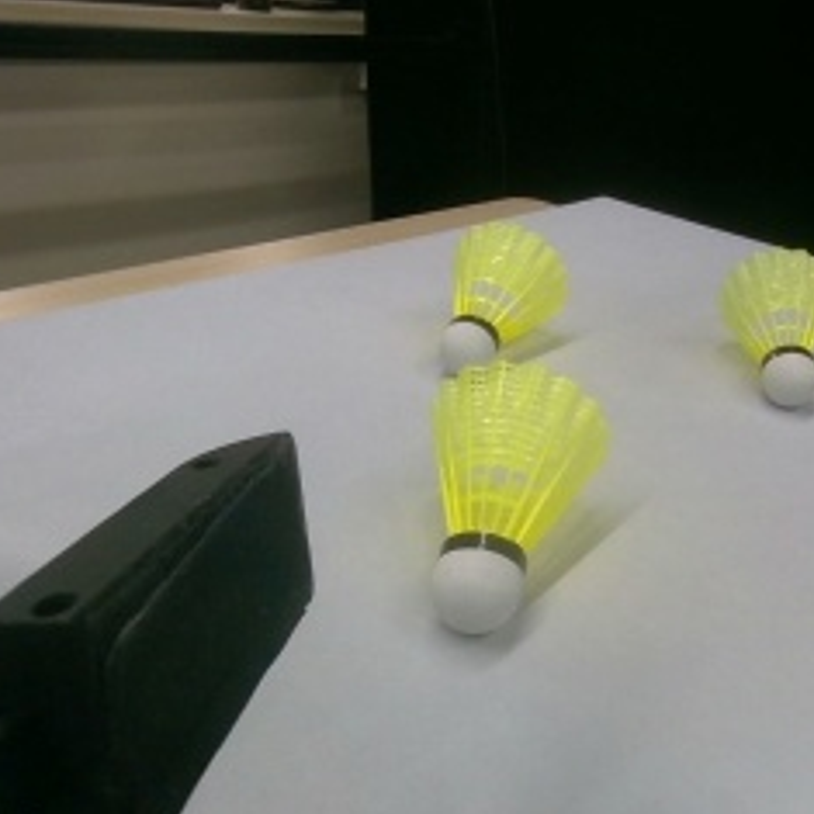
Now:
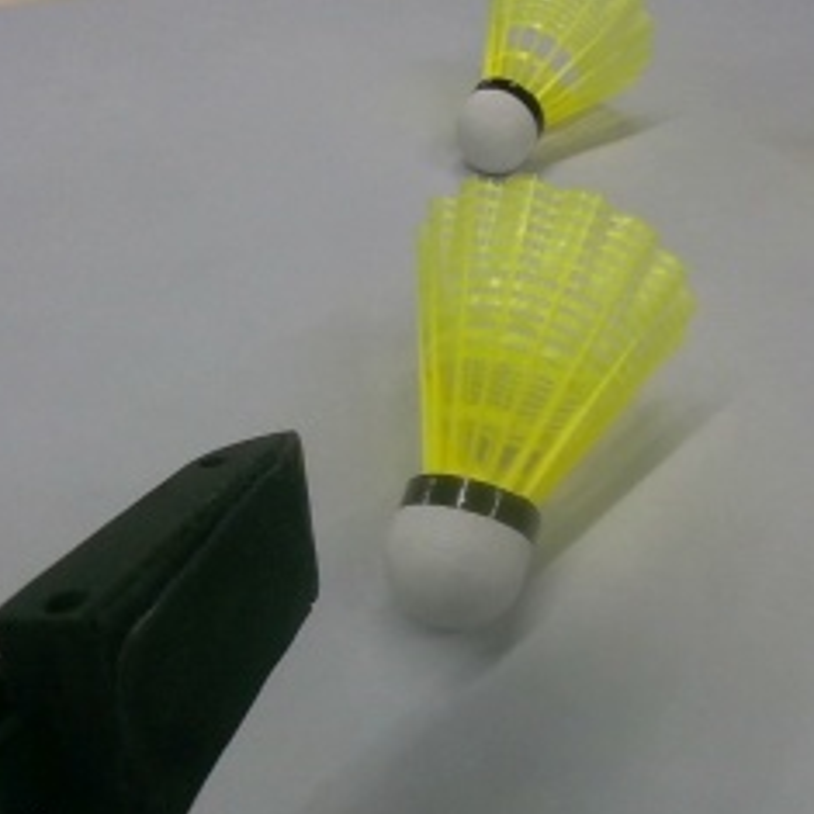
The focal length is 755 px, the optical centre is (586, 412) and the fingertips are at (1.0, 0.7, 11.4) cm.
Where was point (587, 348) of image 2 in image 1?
[545, 454]
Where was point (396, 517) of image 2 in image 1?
[436, 564]
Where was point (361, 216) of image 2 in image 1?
[378, 411]
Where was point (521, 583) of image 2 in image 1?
[519, 601]
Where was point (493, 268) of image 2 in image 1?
[485, 413]
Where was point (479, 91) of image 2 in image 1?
[453, 324]
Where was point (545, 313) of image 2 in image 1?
[518, 434]
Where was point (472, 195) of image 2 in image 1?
[467, 375]
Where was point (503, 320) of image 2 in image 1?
[493, 441]
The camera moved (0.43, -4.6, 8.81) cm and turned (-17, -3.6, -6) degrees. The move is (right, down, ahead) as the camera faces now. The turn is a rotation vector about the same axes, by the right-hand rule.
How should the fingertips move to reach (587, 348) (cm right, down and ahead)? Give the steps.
Match in image 1: (545, 454)
Lens distortion: small
With the camera's turn undone = (545, 454) rotated by (17, 3.6, 6) degrees = (600, 225)
Shift in y = 225 - 348 = -123 px
Pixels from centre = 225 - 412 = -187 px
Depth = (focal length · move down - pixels from centre · move ahead) / shift = (755 · (-4.6) - (-187) · 8.81) / (-123) = (-3473 - (-1647.47)) / (-123) = -1825.53 / (-123) = 14.8 cm
Right of the camera = (x - centre x) · depth / focal length = (587 - 586) · 14.8 / 755 = 0.0 cm
Down from the camera = (y - centre y) · depth / focal length = (348 - 412) · 14.8 / 755 = -1.3 cm
From the fingertips = (right, down, depth) - fingertips = (0.0, -1.3, 14.8) - (1.0, 0.7, 11.4) = (-1.0, -2.0, 3.4) cm
Would the fingertips close on that exact spot? no
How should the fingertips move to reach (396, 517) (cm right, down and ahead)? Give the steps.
Match in image 1: (436, 564)
Lens distortion: small
With the camera's turn undone = (436, 564) rotated by (17, 3.6, 6) degrees = (483, 324)
Shift in y = 324 - 517 = -193 px
Pixels from centre = 324 - 412 = -88 px
Depth = (focal length · move down - pixels from centre · move ahead) / shift = (755 · (-4.6) - (-88) · 8.81) / (-193) = (-3473 - (-775.28)) / (-193) = -2697.72 / (-193) = 14.0 cm
Right of the camera = (x - centre x) · depth / focal length = (396 - 586) · 14.0 / 755 = -3.5 cm
Down from the camera = (y - centre y) · depth / focal length = (517 - 412) · 14.0 / 755 = 1.9 cm
From the fingertips = (right, down, depth) - fingertips = (-3.5, 1.9, 14.0) - (1.0, 0.7, 11.4) = (-4.5, 1.2, 2.6) cm
Would the fingertips close on that exact spot? no
